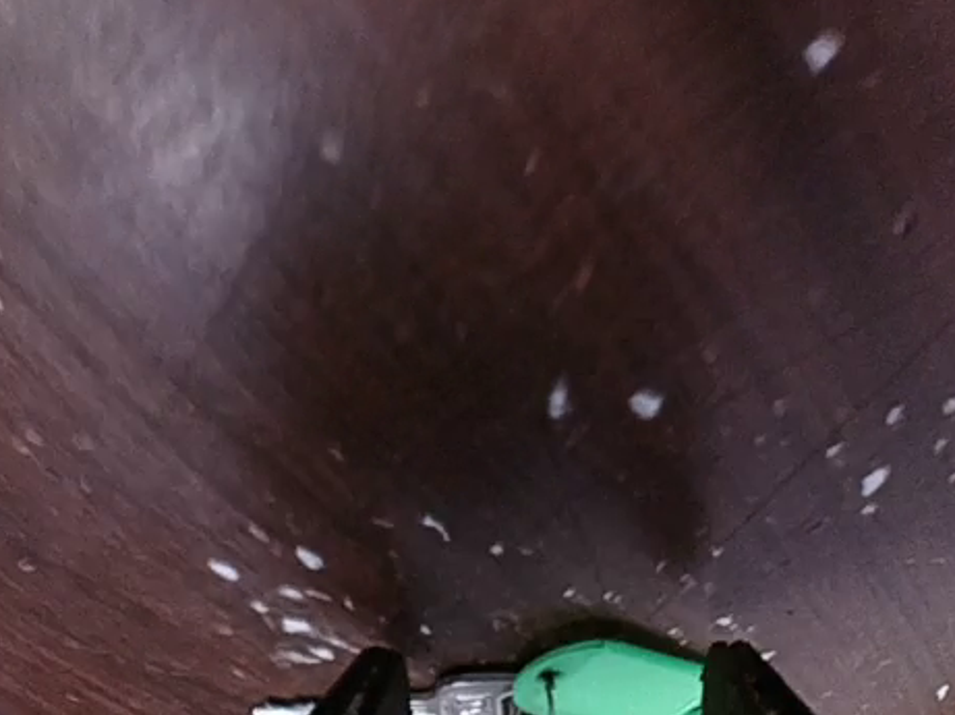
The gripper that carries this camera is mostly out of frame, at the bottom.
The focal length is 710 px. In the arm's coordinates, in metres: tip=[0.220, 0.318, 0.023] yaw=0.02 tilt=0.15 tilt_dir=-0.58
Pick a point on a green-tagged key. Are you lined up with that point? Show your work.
Green-tagged key: at (614, 687)
Spot straight below the gripper: (545, 623)
Offset right in the picture: about 0.012 m
Offset up in the picture: about -0.019 m
Picture right, in the arm's axes = (cos(yaw), sin(yaw)) = (cos(0.02), sin(0.02)) = (1.000, 0.020)
Picture up, in the arm's axes = (-sin(yaw), cos(yaw)) = (-0.020, 1.000)
Move = offset right * picture right + offset up * picture up = 0.012 * (1.000, 0.020) + (-0.019) * (-0.020, 1.000) = (0.012, -0.019) m
Target = tip + move = (0.220, 0.318) + (0.012, -0.019) = (0.232, 0.299) m
Length of the move = sqrt(0.012^2 + (-0.019)^2) = 0.022 m
Lined up (within 0.02 m)? 0.022 >= 0.02, so no
